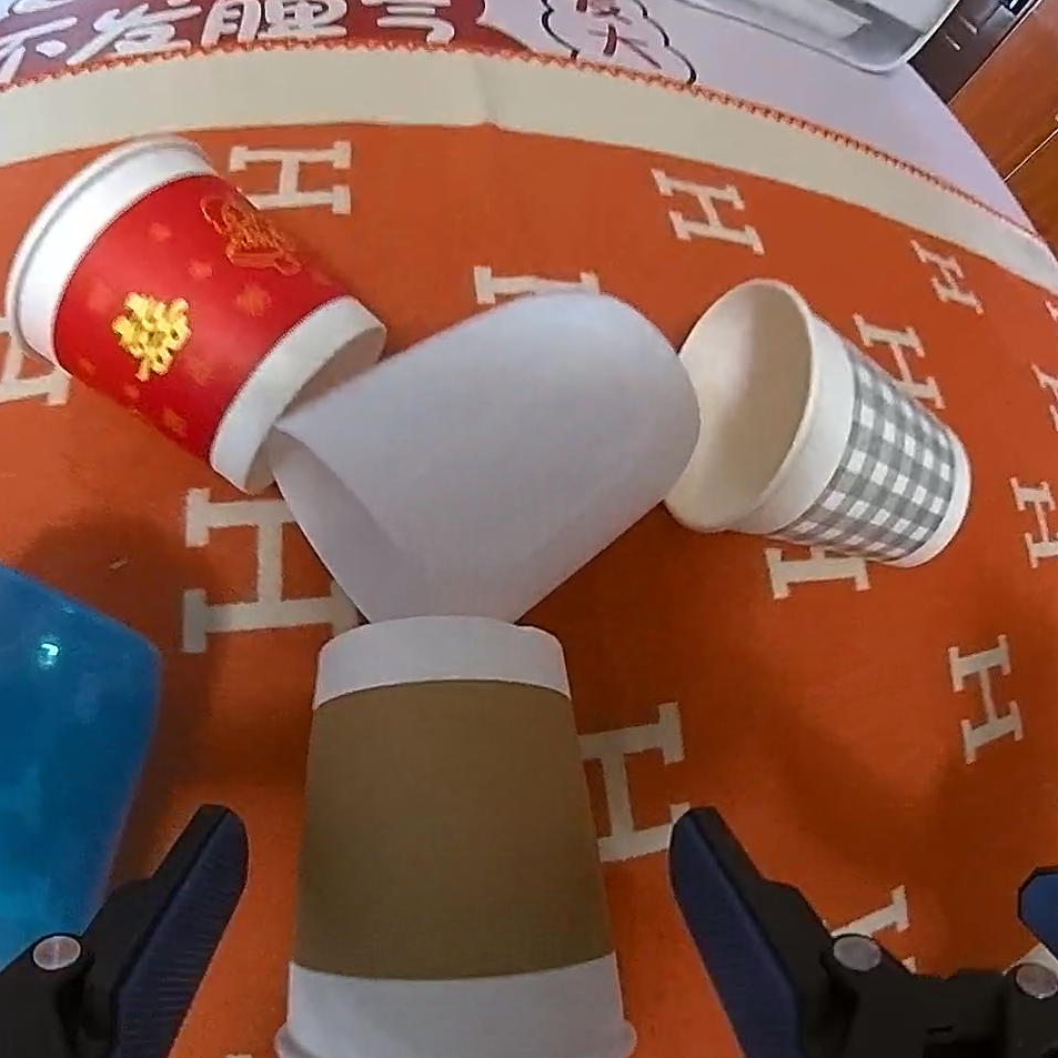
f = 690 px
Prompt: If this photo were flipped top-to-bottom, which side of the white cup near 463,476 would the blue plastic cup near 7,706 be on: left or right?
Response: left

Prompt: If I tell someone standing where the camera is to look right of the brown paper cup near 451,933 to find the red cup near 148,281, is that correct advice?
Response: no

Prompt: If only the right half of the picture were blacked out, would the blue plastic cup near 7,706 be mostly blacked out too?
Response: no

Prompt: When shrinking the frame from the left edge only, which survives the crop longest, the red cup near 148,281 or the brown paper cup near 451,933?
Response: the brown paper cup

